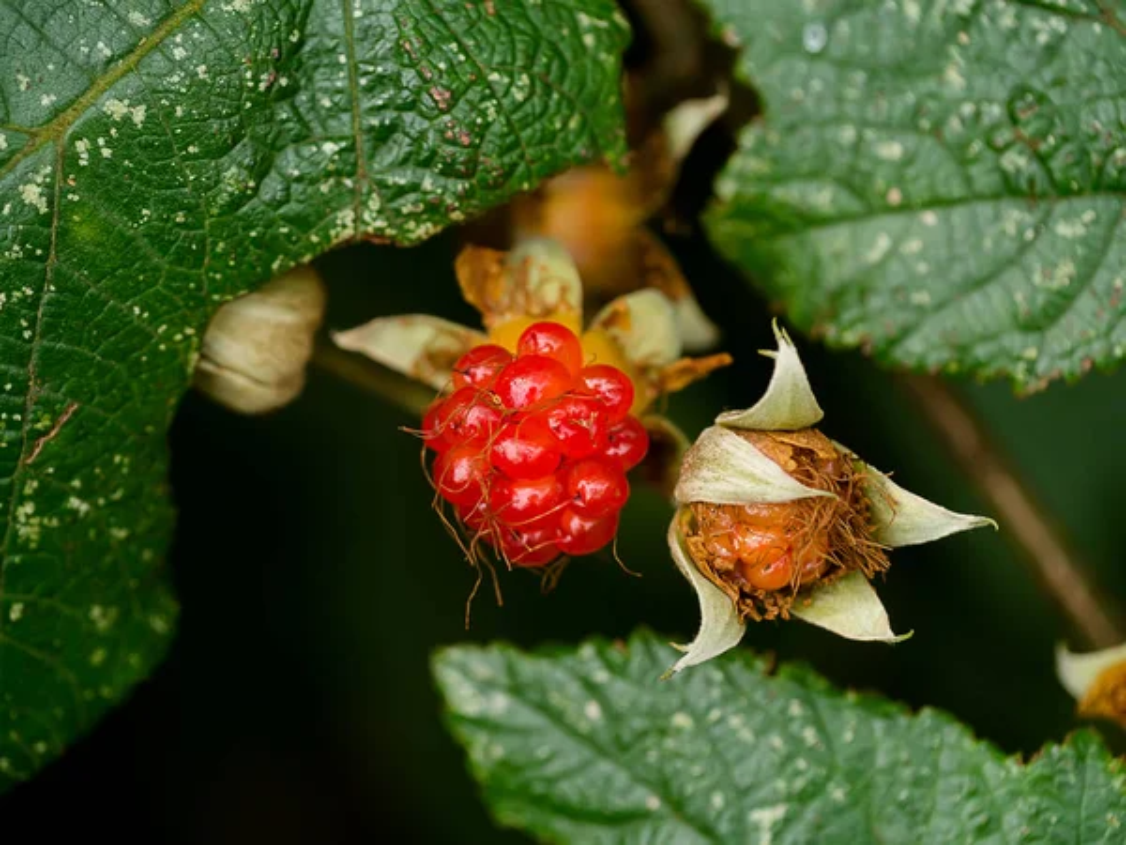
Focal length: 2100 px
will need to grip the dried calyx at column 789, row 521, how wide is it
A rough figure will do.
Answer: 19 mm.
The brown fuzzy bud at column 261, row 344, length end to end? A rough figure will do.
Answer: 11 mm.
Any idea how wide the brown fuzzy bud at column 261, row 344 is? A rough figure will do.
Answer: 7 mm.
